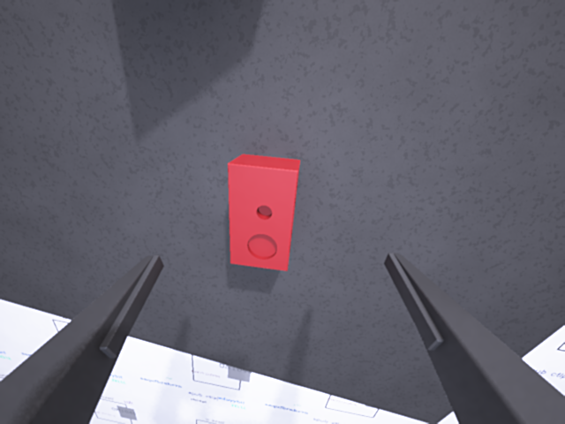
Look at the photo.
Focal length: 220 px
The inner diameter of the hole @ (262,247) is 2.0 cm.
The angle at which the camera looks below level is 65°.
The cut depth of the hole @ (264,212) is 0.6 cm.
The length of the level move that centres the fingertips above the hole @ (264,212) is 1.3 cm.
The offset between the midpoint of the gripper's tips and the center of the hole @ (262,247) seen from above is 2.4 cm.
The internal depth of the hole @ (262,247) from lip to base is 0.3 cm.
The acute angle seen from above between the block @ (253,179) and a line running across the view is 85°.
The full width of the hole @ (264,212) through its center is 1.0 cm.
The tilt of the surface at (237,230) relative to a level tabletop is 0°.
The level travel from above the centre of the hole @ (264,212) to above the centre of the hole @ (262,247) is 2.5 cm.
